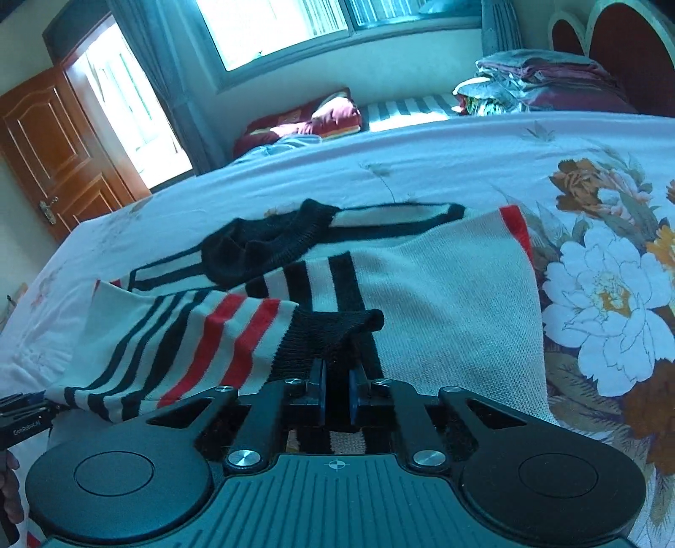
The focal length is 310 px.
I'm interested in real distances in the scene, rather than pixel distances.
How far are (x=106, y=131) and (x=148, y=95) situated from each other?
1.53 m

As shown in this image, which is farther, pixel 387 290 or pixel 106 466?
pixel 387 290

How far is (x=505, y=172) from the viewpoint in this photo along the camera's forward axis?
282mm

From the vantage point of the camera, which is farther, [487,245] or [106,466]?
[487,245]

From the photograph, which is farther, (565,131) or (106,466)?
(565,131)

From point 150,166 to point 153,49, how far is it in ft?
7.29

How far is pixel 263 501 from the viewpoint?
0.146 feet

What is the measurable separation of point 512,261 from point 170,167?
3.54 metres

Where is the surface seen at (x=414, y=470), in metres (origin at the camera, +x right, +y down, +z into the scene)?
(0.015, 0.035, 0.054)

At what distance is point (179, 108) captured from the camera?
1466 millimetres

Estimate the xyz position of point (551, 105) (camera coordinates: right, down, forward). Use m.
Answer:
(0.569, -0.496, 0.583)

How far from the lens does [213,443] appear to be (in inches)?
2.62

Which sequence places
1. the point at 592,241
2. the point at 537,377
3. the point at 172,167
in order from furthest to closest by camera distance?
the point at 172,167 → the point at 592,241 → the point at 537,377

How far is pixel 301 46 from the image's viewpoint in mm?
1365

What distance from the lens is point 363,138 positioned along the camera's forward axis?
426mm

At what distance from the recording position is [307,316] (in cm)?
20.5

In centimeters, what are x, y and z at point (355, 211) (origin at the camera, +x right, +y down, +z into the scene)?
(1.7, -7.6, 29.3)

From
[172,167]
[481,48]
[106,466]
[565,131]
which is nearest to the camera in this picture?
[106,466]

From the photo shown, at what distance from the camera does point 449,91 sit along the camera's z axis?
1413 millimetres

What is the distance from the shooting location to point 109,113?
2644 mm

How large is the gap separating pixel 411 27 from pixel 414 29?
1.5 centimetres

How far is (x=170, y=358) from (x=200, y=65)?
1930 mm

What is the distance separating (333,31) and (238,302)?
1.81 meters
